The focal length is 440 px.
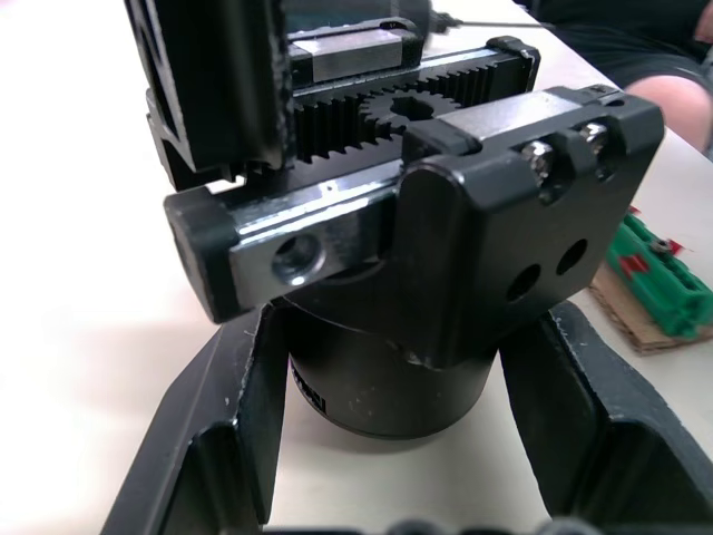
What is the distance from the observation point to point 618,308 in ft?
0.40

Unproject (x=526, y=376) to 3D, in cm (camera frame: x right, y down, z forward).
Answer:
(2.9, 1.9, 7.5)

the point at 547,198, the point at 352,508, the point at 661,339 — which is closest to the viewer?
the point at 547,198

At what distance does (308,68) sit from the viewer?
0.07 metres

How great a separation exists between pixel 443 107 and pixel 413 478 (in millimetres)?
70

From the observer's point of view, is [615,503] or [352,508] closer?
[615,503]

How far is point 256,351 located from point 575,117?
58 millimetres

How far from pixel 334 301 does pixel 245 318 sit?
1.8 cm

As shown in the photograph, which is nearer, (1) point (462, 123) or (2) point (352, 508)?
(1) point (462, 123)

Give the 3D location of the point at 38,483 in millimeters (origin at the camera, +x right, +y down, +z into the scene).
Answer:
(-60, 41, 83)

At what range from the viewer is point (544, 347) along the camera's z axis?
69 mm

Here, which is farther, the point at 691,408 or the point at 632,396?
the point at 691,408

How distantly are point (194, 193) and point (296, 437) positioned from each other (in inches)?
2.33

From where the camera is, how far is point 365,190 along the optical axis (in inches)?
2.23

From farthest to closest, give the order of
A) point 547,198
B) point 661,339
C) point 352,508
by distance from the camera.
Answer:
1. point 661,339
2. point 352,508
3. point 547,198

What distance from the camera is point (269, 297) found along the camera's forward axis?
56 mm

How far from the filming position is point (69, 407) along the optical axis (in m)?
0.10

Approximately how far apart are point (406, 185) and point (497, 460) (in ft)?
0.22

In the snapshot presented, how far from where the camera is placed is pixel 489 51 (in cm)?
8.5

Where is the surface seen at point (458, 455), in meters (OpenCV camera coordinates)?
(0.022, 0.040, 0.092)

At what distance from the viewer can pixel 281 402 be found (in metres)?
0.08

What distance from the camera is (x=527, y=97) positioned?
6.5 centimetres

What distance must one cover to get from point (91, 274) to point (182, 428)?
8.8cm
